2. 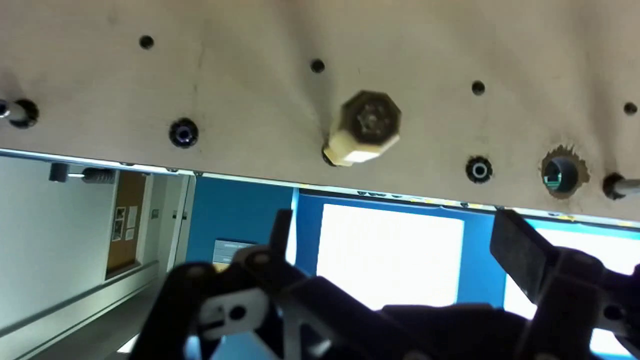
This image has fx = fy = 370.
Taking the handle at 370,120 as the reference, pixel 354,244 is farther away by 3.10 m.
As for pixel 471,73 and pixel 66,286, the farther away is pixel 66,286.
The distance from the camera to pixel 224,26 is 0.37 m.
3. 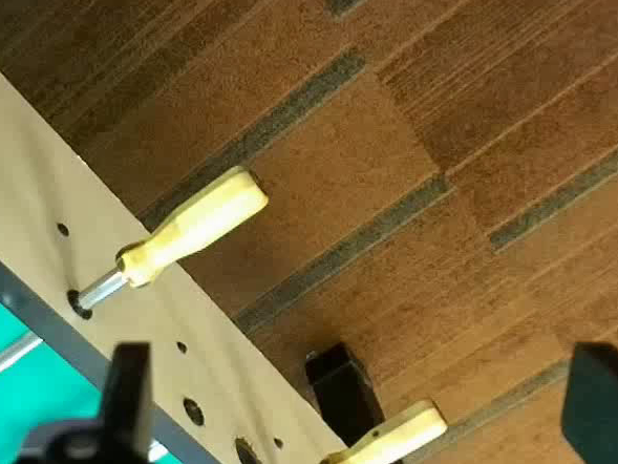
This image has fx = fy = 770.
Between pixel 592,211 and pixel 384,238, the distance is 0.48 m.
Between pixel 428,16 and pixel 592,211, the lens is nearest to pixel 428,16.
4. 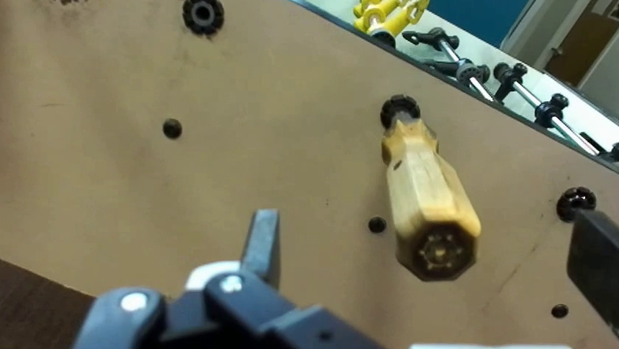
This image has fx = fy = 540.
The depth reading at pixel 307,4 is 0.36 m.
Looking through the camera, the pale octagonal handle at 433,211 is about 0.21 m away.
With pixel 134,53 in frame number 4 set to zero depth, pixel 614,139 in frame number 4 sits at 0.34 m.
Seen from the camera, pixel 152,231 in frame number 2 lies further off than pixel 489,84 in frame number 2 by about 4.10 m.
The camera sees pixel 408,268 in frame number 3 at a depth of 1.85 m.
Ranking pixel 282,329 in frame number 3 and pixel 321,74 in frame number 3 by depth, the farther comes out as pixel 282,329 in frame number 3.
